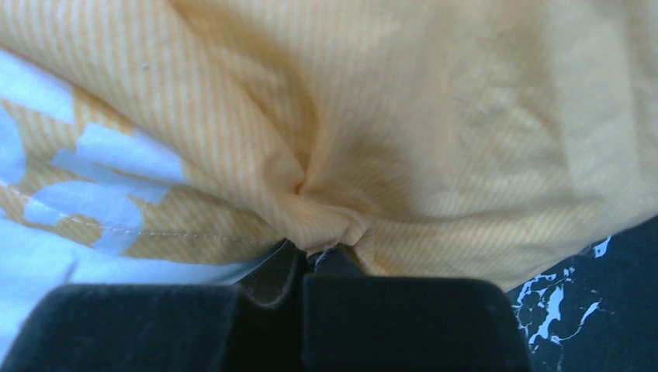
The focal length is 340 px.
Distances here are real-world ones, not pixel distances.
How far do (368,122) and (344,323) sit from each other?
0.087 meters

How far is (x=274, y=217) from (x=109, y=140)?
5.7cm

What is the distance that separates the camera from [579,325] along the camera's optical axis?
238 mm

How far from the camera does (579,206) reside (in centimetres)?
13.7

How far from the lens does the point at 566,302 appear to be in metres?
0.241

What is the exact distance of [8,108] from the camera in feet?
0.337

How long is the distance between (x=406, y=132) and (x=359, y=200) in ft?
0.098

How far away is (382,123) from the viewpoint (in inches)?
4.35

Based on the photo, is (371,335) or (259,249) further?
(259,249)

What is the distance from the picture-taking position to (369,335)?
0.030 meters

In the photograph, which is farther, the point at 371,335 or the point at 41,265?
the point at 41,265

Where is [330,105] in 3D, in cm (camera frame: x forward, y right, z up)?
(10.7, 0.0, 2.7)

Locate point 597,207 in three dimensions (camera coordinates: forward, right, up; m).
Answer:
(0.138, 0.111, -0.007)

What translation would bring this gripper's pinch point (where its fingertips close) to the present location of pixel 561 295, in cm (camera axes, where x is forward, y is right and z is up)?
(9.3, 17.7, -6.0)

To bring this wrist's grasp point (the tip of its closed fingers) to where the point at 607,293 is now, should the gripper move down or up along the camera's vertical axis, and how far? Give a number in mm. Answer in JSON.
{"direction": "down", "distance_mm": 57}

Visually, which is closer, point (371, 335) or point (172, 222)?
point (371, 335)

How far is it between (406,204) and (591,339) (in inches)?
8.52

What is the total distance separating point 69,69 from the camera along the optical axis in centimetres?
9.6

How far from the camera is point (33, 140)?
10.5 cm

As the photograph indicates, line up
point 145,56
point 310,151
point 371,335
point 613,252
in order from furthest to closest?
1. point 613,252
2. point 310,151
3. point 145,56
4. point 371,335

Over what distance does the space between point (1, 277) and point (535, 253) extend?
0.205 metres

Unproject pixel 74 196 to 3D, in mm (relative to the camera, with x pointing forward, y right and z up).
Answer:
(114, -88, -2)

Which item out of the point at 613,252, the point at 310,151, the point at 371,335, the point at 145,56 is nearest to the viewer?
the point at 371,335

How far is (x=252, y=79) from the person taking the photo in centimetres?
10.9

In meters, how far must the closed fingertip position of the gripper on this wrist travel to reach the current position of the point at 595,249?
0.223

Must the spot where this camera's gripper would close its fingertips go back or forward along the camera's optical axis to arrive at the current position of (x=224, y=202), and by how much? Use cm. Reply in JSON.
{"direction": "back", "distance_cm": 3.5}

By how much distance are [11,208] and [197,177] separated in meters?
0.066
